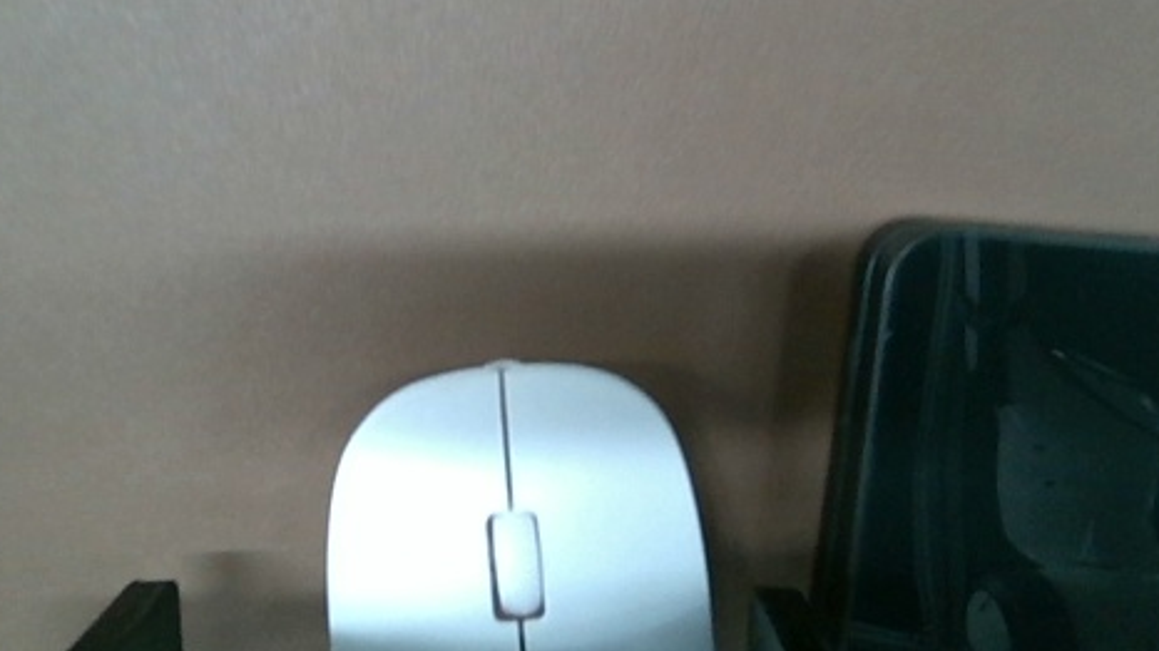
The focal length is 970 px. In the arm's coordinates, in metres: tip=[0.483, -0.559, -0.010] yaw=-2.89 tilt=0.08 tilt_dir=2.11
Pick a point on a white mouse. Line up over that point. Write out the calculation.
White mouse: at (516, 562)
Where the gripper would land: (467, 608)
Error right in the image ~ 0.008 m
Error up in the image ~ 0.019 m
Image right, in the arm's axes = (cos(yaw), sin(yaw)) = (cos(-2.89), sin(-2.89)) = (-0.969, -0.249)
Image up, in the arm's axes = (-sin(yaw), cos(yaw)) = (0.249, -0.969)
Move = error right * image right + error up * image up = 0.008 * (-0.969, -0.249) + 0.019 * (0.249, -0.969) = (-0.003, -0.020) m
New position = tip + move = (0.483, -0.559) + (-0.003, -0.020) = (0.480, -0.579) m
Length of the move = sqrt((-0.003)**2 + (-0.020)**2) = 0.02022 m
Lined up already (within 0.02 m)? 0.02022 >= 0.02, so no
